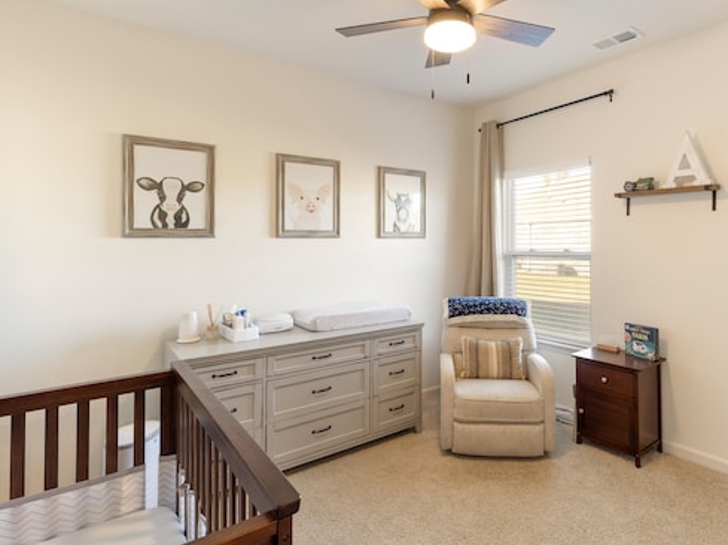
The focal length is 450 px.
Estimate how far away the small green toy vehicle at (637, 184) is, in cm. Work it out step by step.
Edge pixels: (623, 185), (655, 182)
Physical size ≈ 21.8 cm
Size in the image = sqrt((655 - 623)^2 + (185 - 182)^2) = 32 px
Depth = focal length * physical size / size in the image = 450 * 21.8 / 32 = 306.6 cm
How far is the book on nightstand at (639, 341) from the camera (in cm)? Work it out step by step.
Edge pixels: (641, 324), (641, 359)
Physical size ≈ 23.4 cm
Size in the image = 359 - 324 = 35 px
Depth = focal length * physical size / size in the image = 450 * 23.4 / 35 = 300.9 cm
